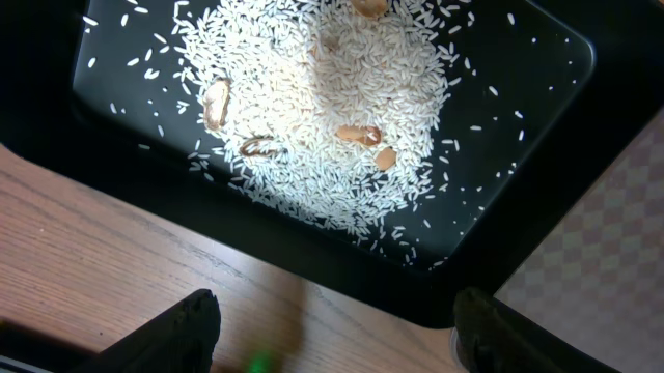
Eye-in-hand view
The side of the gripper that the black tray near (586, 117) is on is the right.
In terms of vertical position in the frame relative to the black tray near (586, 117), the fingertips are further down.
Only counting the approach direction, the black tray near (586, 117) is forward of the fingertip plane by 0.105 metres.
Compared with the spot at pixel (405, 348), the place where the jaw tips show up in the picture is higher.
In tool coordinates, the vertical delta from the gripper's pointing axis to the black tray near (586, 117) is 0.027 metres up.
